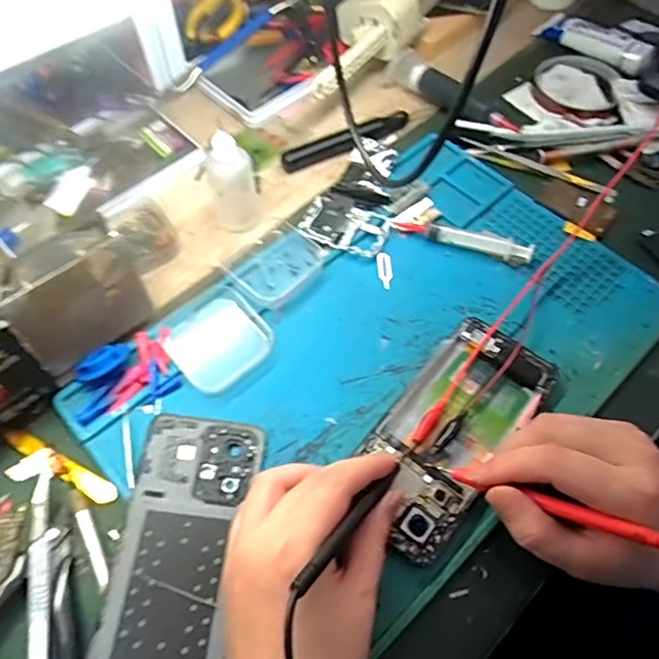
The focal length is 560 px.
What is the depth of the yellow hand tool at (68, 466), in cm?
34.8
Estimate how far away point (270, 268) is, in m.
0.409
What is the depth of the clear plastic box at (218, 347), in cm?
38.1
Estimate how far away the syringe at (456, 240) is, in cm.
43.1
